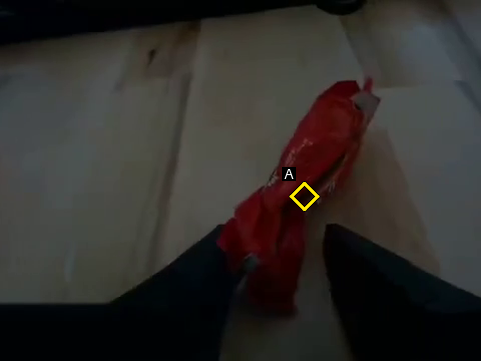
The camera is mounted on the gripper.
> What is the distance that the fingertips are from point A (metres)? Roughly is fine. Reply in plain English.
Close to 0.02 m.
